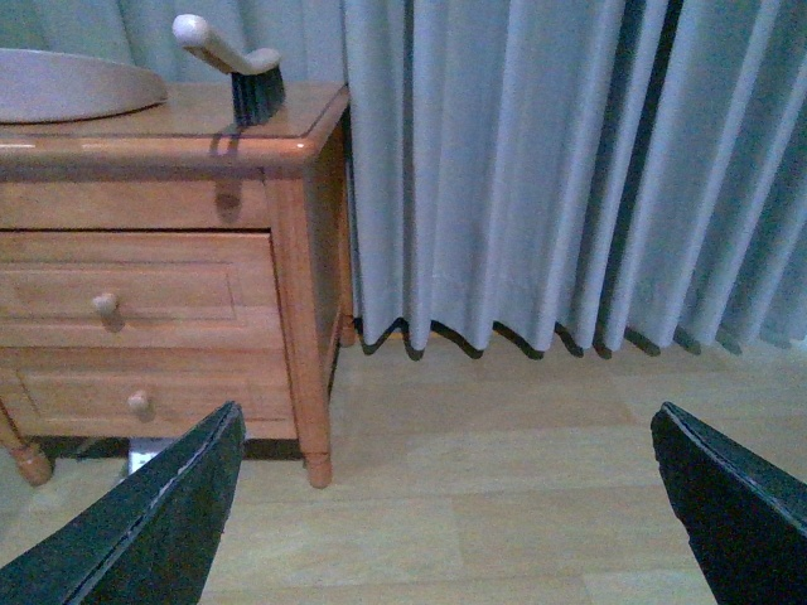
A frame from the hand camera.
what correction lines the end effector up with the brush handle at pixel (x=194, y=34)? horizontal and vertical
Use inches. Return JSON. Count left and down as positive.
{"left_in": 7.1, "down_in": -2.4}
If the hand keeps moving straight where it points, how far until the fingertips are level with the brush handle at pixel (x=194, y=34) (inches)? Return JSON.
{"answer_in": 15.3}
